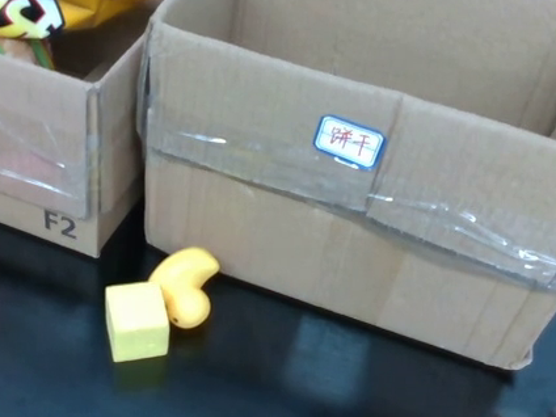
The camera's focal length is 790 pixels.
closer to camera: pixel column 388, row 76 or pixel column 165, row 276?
Pixel column 165, row 276
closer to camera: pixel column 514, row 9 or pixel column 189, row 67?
Pixel column 189, row 67
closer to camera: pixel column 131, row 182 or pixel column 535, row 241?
Pixel column 535, row 241
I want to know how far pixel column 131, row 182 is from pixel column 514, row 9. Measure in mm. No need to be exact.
299 millimeters
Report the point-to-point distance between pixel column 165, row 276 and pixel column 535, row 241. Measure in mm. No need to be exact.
236 millimeters
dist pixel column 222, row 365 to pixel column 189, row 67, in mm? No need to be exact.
193 millimeters
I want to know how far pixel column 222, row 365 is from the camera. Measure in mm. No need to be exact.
520 millimeters
